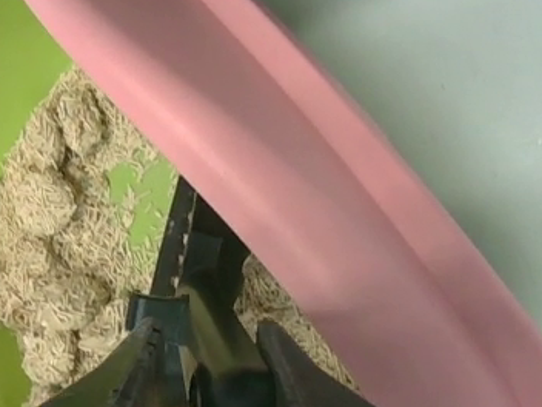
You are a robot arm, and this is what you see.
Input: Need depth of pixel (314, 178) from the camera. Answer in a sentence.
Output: The depth of pixel (314, 178) is 6.5 inches.
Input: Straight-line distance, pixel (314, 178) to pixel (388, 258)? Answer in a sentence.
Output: The real-world distance between pixel (314, 178) and pixel (388, 258) is approximately 1.1 inches.
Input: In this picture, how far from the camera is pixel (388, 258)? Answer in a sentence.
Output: Pixel (388, 258) is at a depth of 6.2 inches.
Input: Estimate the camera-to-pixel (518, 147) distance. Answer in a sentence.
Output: The camera sees pixel (518, 147) at a depth of 9.3 inches.
